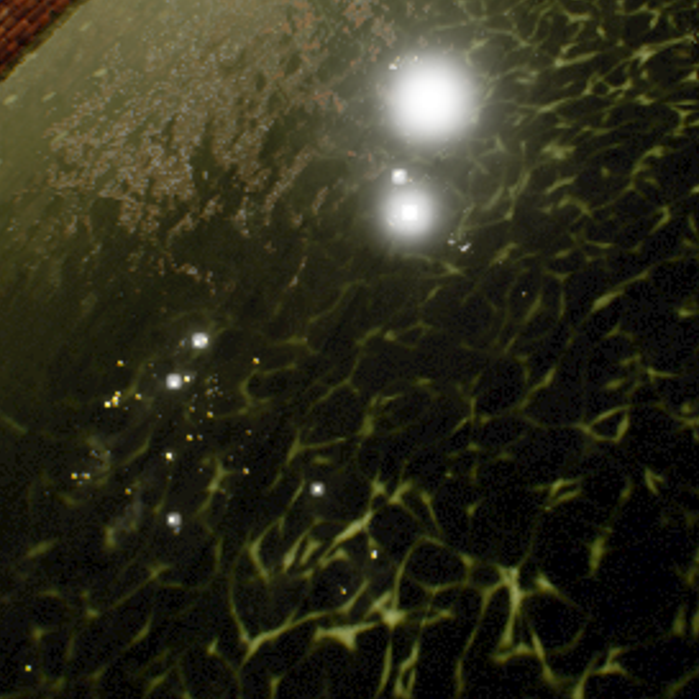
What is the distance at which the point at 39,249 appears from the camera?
9626 mm

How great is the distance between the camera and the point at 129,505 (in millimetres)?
9828

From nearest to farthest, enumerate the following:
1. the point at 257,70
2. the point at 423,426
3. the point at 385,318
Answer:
the point at 423,426
the point at 385,318
the point at 257,70

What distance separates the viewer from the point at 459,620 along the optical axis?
7.94 m

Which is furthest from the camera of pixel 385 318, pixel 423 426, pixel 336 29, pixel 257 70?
pixel 336 29

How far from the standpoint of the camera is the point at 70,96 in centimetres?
937

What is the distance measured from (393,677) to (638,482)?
2.82 m

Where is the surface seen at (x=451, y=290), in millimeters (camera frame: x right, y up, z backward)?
(1288, 761, -10036)

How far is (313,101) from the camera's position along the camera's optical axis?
12003 mm

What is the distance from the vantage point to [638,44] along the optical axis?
36.2ft

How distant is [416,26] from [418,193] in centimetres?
345

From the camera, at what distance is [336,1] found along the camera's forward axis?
12220mm

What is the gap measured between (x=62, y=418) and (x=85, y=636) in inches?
92.9

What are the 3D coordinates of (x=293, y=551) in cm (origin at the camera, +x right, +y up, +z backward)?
(-51, -198, -906)

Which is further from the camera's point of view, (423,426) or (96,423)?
(96,423)

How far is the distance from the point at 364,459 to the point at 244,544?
1481 millimetres

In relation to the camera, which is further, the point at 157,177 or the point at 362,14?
the point at 362,14

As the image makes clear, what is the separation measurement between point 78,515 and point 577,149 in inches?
286

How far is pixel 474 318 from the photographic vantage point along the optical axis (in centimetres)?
968

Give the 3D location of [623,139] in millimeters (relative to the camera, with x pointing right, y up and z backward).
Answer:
(3545, 2711, -9939)

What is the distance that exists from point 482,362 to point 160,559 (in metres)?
3.96

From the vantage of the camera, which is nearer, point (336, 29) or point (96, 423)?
point (96, 423)

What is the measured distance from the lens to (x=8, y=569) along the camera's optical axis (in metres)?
9.71
